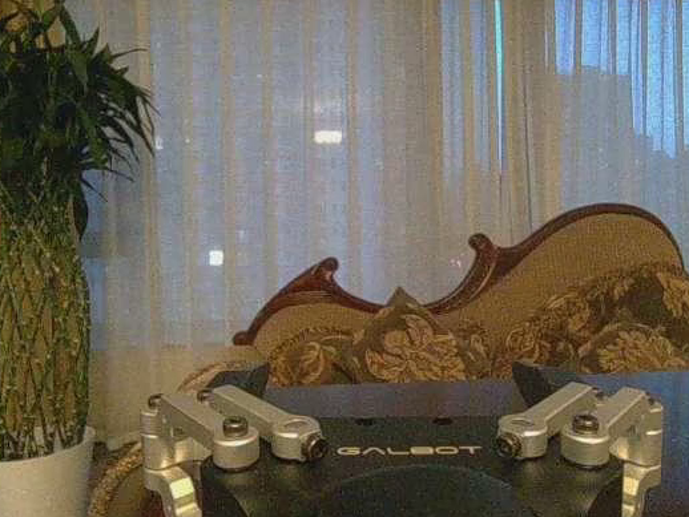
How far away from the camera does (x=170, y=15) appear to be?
2416mm

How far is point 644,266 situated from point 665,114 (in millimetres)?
1338

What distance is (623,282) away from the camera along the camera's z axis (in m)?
1.697

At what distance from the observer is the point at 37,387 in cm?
177.9

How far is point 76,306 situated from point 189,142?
0.992m

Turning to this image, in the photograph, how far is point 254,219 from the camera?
2.517 m

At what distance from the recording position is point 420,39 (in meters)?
2.495

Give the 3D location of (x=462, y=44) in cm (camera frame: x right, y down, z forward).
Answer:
(57.3, -104.3, 251.1)

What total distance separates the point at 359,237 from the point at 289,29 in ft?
3.388

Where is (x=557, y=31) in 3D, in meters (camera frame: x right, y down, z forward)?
(1.068, -1.139, 2.554)

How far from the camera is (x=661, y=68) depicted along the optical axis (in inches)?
101.86

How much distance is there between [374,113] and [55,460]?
1.887m

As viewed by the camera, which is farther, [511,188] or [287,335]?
[511,188]

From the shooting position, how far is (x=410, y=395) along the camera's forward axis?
616 mm

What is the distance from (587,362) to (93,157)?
1600mm

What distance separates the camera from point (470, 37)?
8.240 ft

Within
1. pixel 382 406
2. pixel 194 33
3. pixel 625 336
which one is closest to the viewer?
pixel 382 406

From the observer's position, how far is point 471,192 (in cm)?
256.6

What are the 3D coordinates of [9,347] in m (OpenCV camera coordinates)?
(-1.065, 0.284, 1.707)

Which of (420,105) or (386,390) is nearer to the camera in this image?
(386,390)

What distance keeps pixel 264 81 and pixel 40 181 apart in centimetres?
115.3

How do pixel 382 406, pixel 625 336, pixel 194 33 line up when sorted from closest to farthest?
pixel 382 406 < pixel 625 336 < pixel 194 33

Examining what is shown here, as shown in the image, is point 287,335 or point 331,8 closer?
point 287,335
